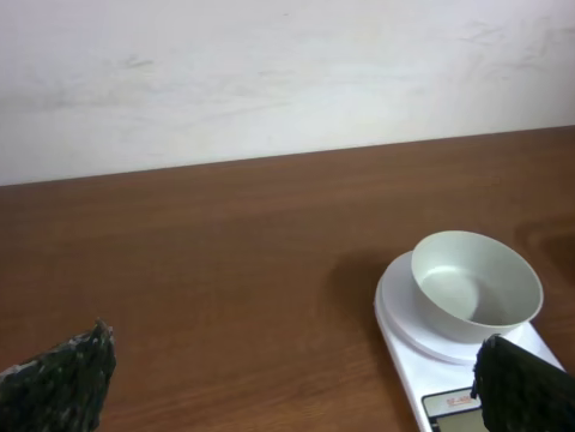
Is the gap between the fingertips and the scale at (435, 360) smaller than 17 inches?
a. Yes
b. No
a.
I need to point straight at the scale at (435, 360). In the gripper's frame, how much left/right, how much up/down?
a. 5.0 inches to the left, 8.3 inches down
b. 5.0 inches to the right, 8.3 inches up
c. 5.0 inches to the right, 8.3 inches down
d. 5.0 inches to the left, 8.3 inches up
c.
